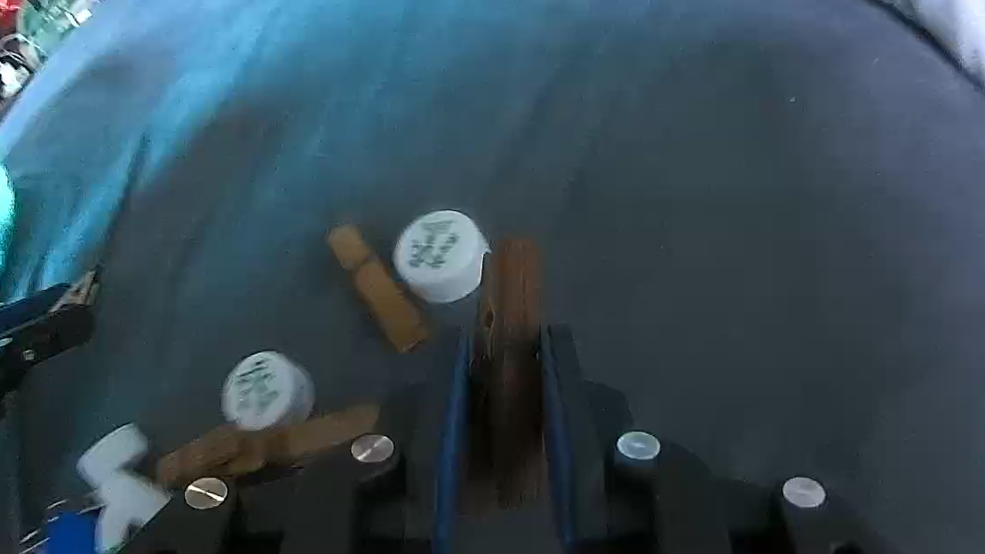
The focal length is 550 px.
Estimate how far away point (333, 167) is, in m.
0.24
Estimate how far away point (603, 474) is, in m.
0.07
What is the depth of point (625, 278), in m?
0.16
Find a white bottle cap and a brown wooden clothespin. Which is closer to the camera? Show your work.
White bottle cap: at (441, 254), depth ≈ 17.9 cm
Brown wooden clothespin: at (512, 365), depth ≈ 11.2 cm
Depths: 11.2 < 17.9
Answer: brown wooden clothespin
